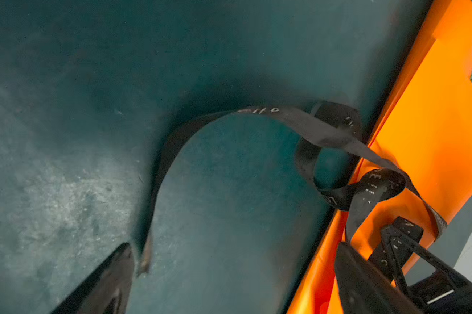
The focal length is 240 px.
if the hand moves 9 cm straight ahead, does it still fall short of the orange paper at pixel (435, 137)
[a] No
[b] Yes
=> b
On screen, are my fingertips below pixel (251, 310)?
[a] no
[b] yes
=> a
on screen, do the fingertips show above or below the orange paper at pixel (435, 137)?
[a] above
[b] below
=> b
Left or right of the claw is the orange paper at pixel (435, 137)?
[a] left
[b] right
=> b
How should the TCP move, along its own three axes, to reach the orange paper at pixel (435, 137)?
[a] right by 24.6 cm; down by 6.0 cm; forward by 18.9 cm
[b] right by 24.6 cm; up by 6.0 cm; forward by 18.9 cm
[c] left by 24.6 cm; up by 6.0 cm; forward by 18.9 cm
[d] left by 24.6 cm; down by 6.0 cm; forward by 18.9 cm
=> a
